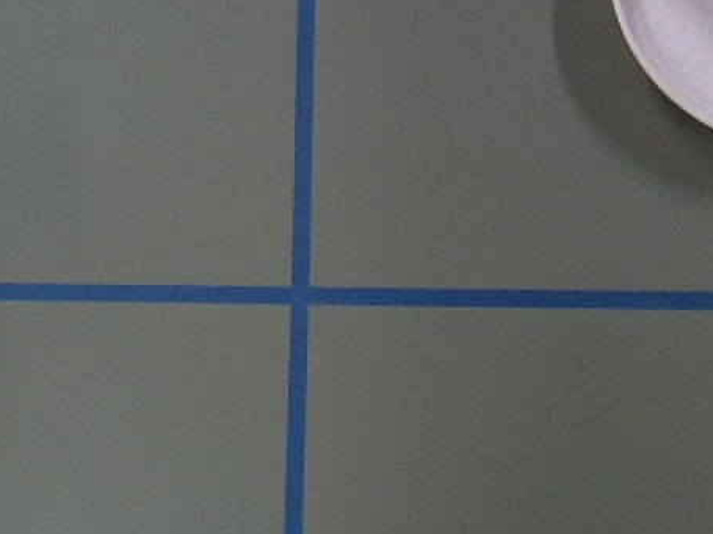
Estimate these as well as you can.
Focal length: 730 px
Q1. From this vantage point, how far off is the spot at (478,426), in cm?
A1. 38.9 cm

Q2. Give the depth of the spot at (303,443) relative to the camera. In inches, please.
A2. 15.4 in

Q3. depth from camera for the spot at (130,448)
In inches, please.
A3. 15.5 in

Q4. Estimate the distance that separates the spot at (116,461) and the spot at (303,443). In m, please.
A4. 0.105 m

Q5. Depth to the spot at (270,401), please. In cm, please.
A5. 39.4 cm

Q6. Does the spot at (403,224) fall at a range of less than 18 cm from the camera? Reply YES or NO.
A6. NO

